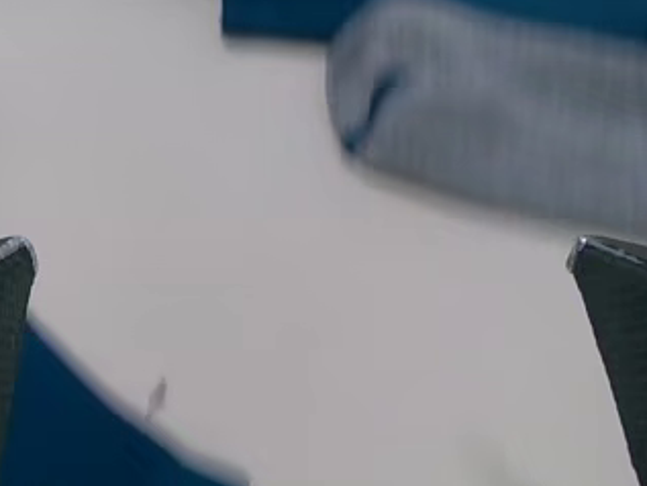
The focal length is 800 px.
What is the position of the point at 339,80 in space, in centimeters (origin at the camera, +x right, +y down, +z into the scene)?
(0.5, -5.1, 25.2)

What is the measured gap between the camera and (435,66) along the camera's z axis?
24.4 centimetres

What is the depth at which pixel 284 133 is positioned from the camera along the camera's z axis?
246 millimetres

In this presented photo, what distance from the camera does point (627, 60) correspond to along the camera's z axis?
0.258 m

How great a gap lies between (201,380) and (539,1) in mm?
186

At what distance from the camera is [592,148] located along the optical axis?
243 mm

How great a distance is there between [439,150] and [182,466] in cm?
11.5

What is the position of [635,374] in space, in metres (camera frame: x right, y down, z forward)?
(0.035, 0.014, 0.094)

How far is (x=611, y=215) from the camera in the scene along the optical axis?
228 mm

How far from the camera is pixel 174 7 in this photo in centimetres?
28.6

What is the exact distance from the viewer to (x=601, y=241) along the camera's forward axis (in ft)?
0.336

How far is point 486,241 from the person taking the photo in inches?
8.83

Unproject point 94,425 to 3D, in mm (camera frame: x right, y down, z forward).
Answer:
(-51, 41, 177)

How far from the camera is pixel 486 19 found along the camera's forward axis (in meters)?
0.268

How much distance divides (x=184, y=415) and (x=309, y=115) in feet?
0.356
